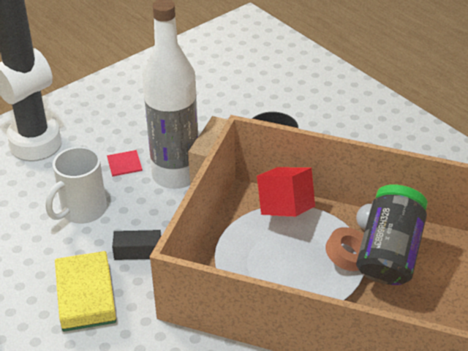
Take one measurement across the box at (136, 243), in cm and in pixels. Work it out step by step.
Real size ≈ 4.0 cm
Endpoints: (136, 230), (137, 259)
Size in pixels = √((137 - 136)² + (259 - 230)²) = 29 px
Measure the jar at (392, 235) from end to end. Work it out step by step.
Real size ≈ 13.0 cm
Endpoints: (381, 282), (405, 186)
Size in pixels = √((405 - 381)² + (282 - 186)²) = 99 px
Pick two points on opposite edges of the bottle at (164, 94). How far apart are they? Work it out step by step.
Real size ≈ 7.4 cm
Endpoints: (144, 96), (196, 91)
Size in pixels = √((196 - 144)² + (96 - 91)²) = 52 px
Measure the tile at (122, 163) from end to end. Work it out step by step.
Real size ≈ 4.8 cm
Endpoints: (109, 166), (139, 160)
Size in pixels = √((139 - 109)² + (166 - 160)²) = 31 px
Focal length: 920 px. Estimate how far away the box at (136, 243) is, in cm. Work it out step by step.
Depth = focal length × real size / size in pixels = 920 × 4.0 / 29 = 126.9 cm
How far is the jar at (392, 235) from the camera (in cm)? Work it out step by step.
Depth = focal length × real size / size in pixels = 920 × 13.0 / 99 = 120.8 cm
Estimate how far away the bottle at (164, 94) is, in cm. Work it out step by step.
Depth = focal length × real size / size in pixels = 920 × 7.4 / 52 = 130.9 cm
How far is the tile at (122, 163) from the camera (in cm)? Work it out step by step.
Depth = focal length × real size / size in pixels = 920 × 4.8 / 31 = 142.5 cm
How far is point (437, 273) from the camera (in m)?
1.264
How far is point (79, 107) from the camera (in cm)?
155.8
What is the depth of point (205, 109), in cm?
154.9
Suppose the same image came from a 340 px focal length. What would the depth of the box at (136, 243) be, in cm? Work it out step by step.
Depth = focal length × real size / size in pixels = 340 × 4.0 / 29 = 46.9 cm
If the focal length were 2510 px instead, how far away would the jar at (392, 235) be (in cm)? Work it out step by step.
Depth = focal length × real size / size in pixels = 2510 × 13.0 / 99 = 329.6 cm
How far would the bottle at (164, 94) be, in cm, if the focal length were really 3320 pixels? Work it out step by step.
Depth = focal length × real size / size in pixels = 3320 × 7.4 / 52 = 472.5 cm
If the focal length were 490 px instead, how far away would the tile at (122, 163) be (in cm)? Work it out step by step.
Depth = focal length × real size / size in pixels = 490 × 4.8 / 31 = 75.9 cm
